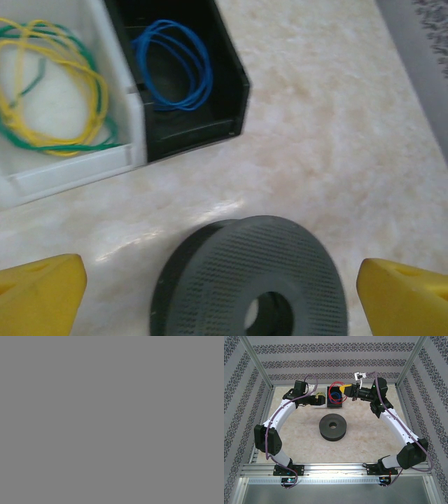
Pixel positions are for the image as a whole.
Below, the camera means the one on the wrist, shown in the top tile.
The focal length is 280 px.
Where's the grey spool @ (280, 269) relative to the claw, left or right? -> right
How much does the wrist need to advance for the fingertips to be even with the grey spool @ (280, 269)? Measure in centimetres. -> 13.1
